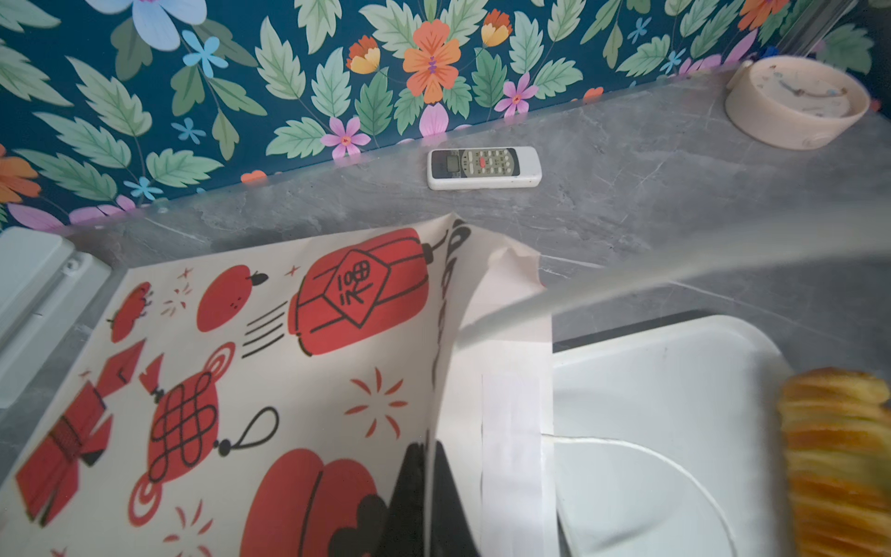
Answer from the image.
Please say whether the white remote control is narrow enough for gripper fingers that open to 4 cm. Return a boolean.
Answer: False
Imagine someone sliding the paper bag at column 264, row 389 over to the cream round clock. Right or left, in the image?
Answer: Right.
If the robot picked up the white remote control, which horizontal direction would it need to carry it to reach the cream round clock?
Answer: Right.
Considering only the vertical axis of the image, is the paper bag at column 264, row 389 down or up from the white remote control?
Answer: Down.
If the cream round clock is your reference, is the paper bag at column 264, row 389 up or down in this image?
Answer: Down.
